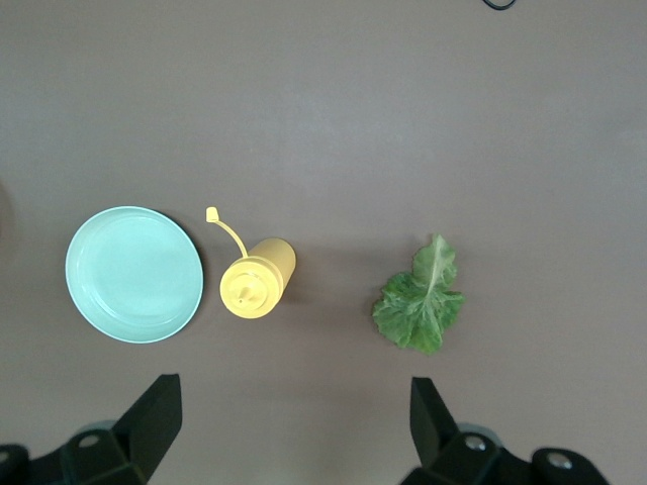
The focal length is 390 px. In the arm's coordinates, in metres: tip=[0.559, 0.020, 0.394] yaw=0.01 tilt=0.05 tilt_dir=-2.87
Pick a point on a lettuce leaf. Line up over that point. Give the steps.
Lettuce leaf: at (417, 308)
Where the gripper would land: (328, 250)
Gap right in the image ~ 0.123 m
Gap up in the image ~ -0.081 m
Image right, in the arm's axes = (cos(yaw), sin(yaw)) = (cos(0.01), sin(0.01)) = (1.000, 0.010)
Image up, in the arm's axes = (-sin(yaw), cos(yaw)) = (-0.010, 1.000)
Move = gap right * image right + gap up * image up = 0.123 * (1.000, 0.010) + (-0.081) * (-0.010, 1.000) = (0.124, -0.080) m
Target = tip + move = (0.559, 0.020) + (0.124, -0.080) = (0.683, -0.060) m
Length of the move = sqrt(0.124**2 + (-0.080)**2) = 0.148 m
Lined up before the move (within 0.02 m)? 0.148 >= 0.02, so no
